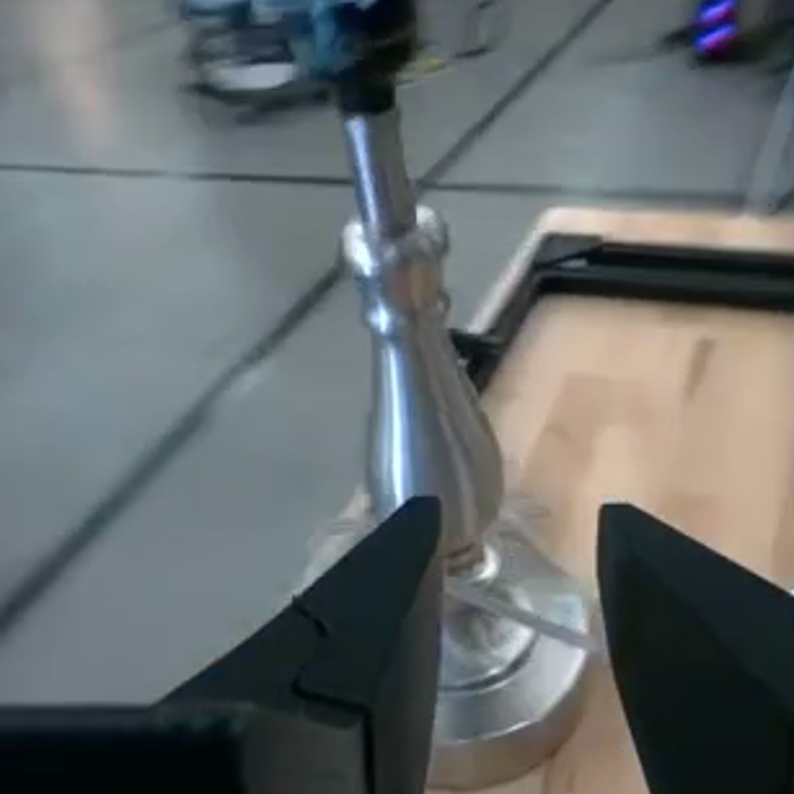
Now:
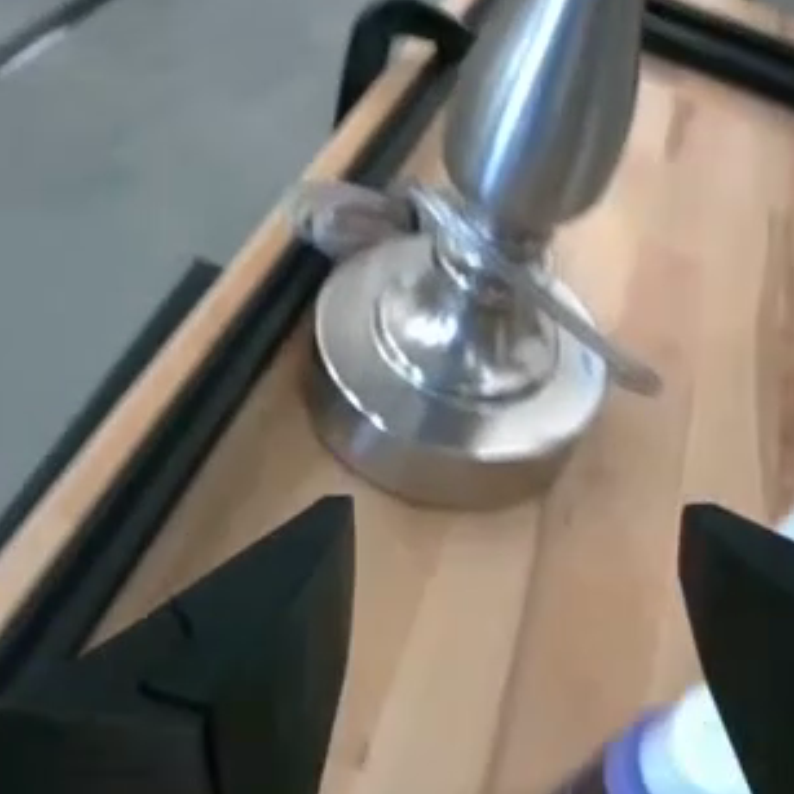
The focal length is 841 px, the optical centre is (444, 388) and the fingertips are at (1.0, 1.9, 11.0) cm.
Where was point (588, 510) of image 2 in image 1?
[590, 774]
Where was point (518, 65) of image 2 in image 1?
[392, 439]
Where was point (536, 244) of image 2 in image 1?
[470, 554]
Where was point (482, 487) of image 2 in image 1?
[484, 765]
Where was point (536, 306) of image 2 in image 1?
[491, 601]
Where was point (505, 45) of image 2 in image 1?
[380, 423]
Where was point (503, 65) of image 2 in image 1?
[384, 440]
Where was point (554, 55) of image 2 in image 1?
[413, 427]
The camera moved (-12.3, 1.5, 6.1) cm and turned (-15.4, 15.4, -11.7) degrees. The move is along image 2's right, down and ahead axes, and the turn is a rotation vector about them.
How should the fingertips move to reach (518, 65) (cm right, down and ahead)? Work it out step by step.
In image 1: (392, 439)
Lens distortion: small
With the camera's turn undone = (392, 439) rotated by (15.4, -15.4, 11.7) degrees = (166, 170)
Shift in x = 166 - 518 = -352 px
Pixels from centre = 166 - 444 = -278 px
Depth = (focal length * move right - pixels from centre * move ahead) / shift = (841 * (-12.3) - (-278) * 6.1) / (-352) = (-10344.3 - (-1695.8)) / (-352) = -8648.5 / (-352) = 24.6 cm
Right of the camera = (x - centre x) * depth / focal length = (518 - 444) * 24.6 / 841 = 2.2 cm
Down from the camera = (y - centre y) * depth / focal length = (65 - 388) * 24.6 / 841 = -9.4 cm
From the fingertips = (right, down, depth) - fingertips = (2.2, -9.4, 24.6) - (1.0, 1.9, 11.0) = (1.2, -11.3, 13.6) cm
Is that point where the fingertips would close? no
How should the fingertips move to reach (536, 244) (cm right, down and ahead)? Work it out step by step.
In image 1: (470, 554)
Lens distortion: small
With the camera's turn undone = (470, 554) rotated by (15.4, -15.4, 11.7) degrees = (230, 306)
Shift in x = 230 - 536 = -306 px
Pixels from centre = 230 - 444 = -214 px
Depth = (focal length * move right - pixels from centre * move ahead) / shift = (841 * (-12.3) - (-214) * 6.1) / (-306) = (-10344.3 - (-1305.4)) / (-306) = -9038.9 / (-306) = 29.5 cm
Right of the camera = (x - centre x) * depth / focal length = (536 - 444) * 29.5 / 841 = 3.2 cm
Down from the camera = (y - centre y) * depth / focal length = (244 - 388) * 29.5 / 841 = -5.1 cm
From the fingertips = (right, down, depth) - fingertips = (3.2, -5.1, 29.5) - (1.0, 1.9, 11.0) = (2.2, -7.0, 18.5) cm
Is that point where the fingertips would close? no
